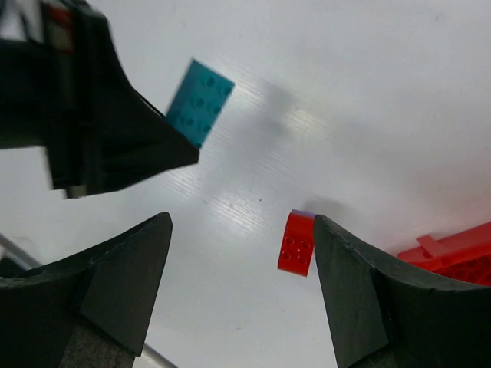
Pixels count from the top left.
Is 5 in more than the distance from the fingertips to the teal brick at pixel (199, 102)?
Yes
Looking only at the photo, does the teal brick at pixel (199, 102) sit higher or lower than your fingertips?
The teal brick at pixel (199, 102) is higher in the photo.
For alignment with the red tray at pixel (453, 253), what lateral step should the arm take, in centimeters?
Should be 19.2 cm right.
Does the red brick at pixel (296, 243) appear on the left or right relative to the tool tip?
Should be right.
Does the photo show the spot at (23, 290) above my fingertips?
No.
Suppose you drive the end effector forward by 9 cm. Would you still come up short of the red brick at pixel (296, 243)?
No
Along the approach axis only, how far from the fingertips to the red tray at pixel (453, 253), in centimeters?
4.7 cm forward.
